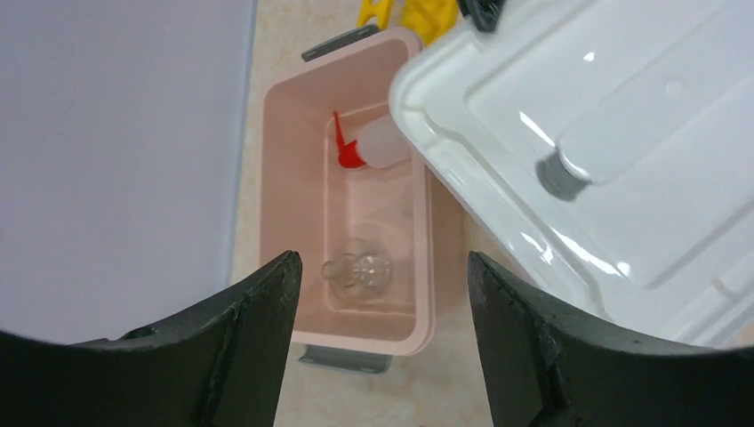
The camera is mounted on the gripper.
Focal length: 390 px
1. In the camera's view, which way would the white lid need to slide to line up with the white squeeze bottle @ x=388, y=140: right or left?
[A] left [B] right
A
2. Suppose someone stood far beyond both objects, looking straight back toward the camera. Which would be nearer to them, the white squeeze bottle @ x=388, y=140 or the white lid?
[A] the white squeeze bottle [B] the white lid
A
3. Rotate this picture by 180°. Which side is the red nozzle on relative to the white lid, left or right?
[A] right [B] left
A
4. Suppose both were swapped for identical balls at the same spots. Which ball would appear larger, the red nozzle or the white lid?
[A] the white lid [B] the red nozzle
A
